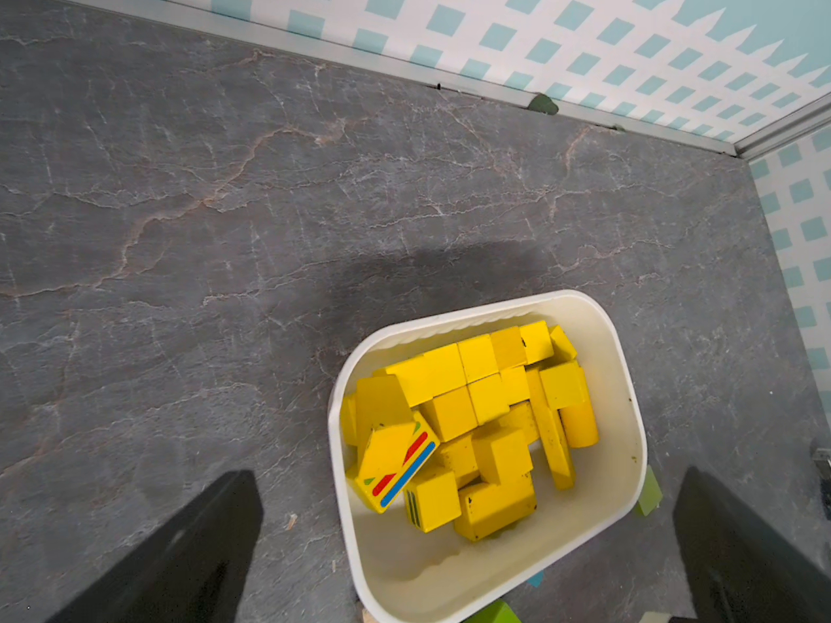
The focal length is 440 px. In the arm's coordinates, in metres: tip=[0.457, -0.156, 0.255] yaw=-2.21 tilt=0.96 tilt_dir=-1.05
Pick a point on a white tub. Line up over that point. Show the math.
White tub: at (425, 579)
Spot straight below the gripper: (287, 459)
Error right in the image ≈ 0.092 m
Error up in the image ≈ -0.069 m
Image right, in the arm's axes = (cos(yaw), sin(yaw)) = (cos(-2.21), sin(-2.21)) = (-0.597, -0.803)
Image up, in the arm's axes = (-sin(yaw), cos(yaw)) = (0.803, -0.597)
Move = error right × image right + error up × image up = 0.092 × (-0.597, -0.803) + (-0.069) × (0.803, -0.597) = (-0.110, -0.033) m
New position = tip + move = (0.457, -0.156) + (-0.110, -0.033) = (0.347, -0.189) m
Distance to move = √((-0.110)² + (-0.033)²) = 0.115 m
Lined up to begin with (within 0.02 m)? 0.115 ≥ 0.02, so no
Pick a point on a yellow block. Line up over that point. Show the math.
Yellow block: at (495, 505)
Spot straight below the gripper: (287, 459)
Error right in the image ≈ 0.139 m
Error up in the image ≈ -0.030 m
Image right, in the arm's axes = (cos(yaw), sin(yaw)) = (cos(-2.21), sin(-2.21)) = (-0.597, -0.803)
Image up, in the arm's axes = (-sin(yaw), cos(yaw)) = (0.803, -0.597)
Move = error right × image right + error up × image up = 0.139 × (-0.597, -0.803) + (-0.030) × (0.803, -0.597) = (-0.107, -0.094) m
New position = tip + move = (0.457, -0.156) + (-0.107, -0.094) = (0.350, -0.250) m
Distance to move = √((-0.107)² + (-0.094)²) = 0.142 m
Lined up to begin with (within 0.02 m)? 0.142 ≥ 0.02, so no
